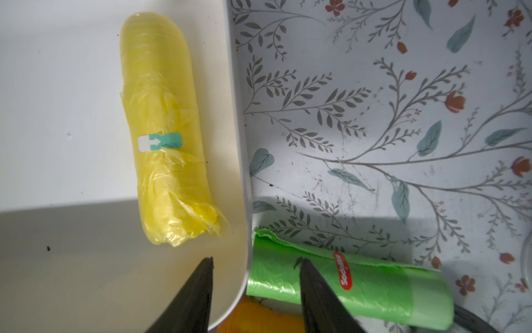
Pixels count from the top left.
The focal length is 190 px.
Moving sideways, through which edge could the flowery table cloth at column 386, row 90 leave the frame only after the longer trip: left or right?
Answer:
left
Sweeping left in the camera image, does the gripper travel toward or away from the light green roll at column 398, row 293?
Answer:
away from
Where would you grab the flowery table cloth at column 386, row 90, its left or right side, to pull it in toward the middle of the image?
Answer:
left
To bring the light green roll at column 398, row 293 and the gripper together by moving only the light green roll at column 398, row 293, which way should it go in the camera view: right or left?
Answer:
left
